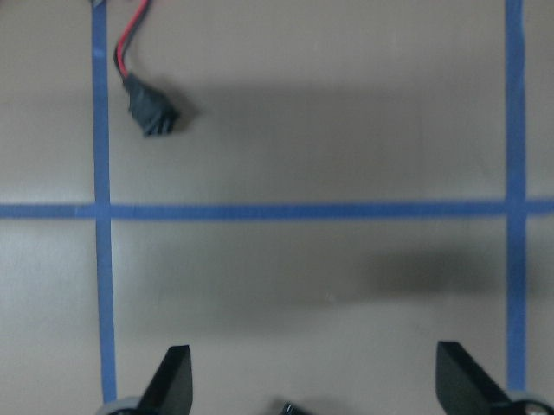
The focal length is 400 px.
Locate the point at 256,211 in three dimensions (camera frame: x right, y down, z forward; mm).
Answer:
(-13, 1, 235)

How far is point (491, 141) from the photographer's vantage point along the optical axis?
21.7cm

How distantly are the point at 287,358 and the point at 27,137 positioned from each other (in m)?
0.214

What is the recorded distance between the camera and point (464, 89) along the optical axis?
0.218 metres

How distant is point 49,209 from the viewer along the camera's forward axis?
25.4 cm

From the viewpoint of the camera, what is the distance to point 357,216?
0.227m

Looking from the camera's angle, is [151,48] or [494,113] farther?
[151,48]

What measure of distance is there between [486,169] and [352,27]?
10.8 centimetres

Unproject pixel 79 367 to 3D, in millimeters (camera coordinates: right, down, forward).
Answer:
(-127, 101, 255)

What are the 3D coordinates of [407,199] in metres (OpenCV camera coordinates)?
(0.071, -0.005, 0.223)

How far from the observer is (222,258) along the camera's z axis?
0.785 ft

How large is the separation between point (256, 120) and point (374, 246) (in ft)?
0.326

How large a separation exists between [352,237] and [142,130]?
14.1 centimetres

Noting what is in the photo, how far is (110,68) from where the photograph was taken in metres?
0.246

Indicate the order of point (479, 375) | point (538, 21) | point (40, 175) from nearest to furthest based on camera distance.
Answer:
point (479, 375)
point (538, 21)
point (40, 175)

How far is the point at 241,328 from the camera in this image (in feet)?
0.784

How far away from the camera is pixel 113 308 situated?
250mm

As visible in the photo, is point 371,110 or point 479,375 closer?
point 479,375

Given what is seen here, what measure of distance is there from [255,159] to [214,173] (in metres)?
0.026

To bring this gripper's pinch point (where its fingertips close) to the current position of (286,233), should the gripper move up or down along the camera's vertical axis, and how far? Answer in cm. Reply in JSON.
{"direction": "up", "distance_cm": 4.4}

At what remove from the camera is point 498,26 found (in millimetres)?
215

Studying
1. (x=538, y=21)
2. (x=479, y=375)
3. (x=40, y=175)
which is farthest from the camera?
(x=40, y=175)

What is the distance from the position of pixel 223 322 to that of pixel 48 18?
0.219 m

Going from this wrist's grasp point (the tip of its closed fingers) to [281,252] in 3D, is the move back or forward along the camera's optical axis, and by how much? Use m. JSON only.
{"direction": "forward", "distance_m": 0.074}

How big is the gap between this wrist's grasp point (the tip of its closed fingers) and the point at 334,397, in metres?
0.091

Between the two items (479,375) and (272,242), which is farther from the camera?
(272,242)

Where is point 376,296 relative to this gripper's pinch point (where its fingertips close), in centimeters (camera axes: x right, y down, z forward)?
(4.3, -0.8, 6.7)
